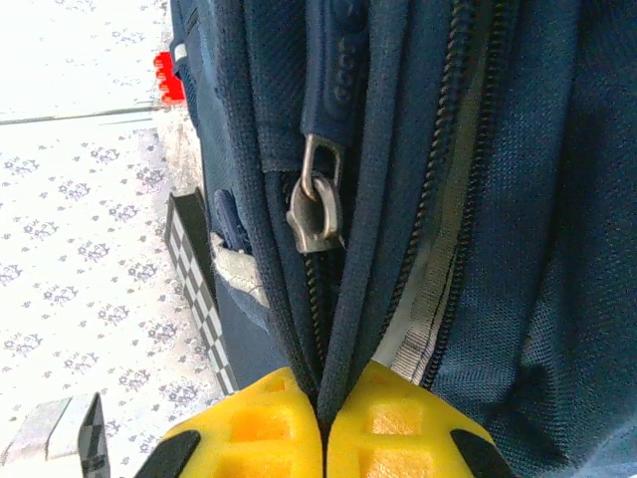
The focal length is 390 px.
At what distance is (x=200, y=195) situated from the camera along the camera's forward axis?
588mm

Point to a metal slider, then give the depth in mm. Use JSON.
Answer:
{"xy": [317, 214], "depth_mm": 70}

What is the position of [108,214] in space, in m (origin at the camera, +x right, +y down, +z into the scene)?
(-0.382, -0.045, 0.700)

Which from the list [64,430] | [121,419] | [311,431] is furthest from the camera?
[121,419]

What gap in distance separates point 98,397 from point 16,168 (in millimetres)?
670

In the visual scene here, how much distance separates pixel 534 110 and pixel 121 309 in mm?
721

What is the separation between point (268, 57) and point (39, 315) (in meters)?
0.726

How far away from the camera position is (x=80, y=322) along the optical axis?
0.640m

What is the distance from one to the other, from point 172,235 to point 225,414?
2.037ft

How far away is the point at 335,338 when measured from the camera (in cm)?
7.0

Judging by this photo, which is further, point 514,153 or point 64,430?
point 64,430

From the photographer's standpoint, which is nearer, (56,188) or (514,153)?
(514,153)

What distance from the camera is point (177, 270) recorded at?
2.268 ft

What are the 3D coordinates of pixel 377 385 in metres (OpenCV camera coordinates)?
(0.012, 0.030, 0.078)

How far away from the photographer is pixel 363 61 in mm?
64

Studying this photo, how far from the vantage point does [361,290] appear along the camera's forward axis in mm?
67

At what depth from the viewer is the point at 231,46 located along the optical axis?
0.061 metres

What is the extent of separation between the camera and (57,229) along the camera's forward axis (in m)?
0.658
